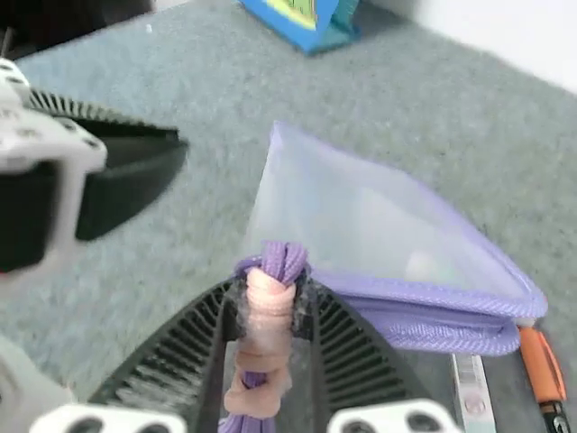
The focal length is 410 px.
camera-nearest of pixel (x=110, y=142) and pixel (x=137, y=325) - Pixel (x=110, y=142).
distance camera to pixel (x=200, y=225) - 323 millimetres.
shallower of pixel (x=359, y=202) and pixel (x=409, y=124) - Pixel (x=359, y=202).
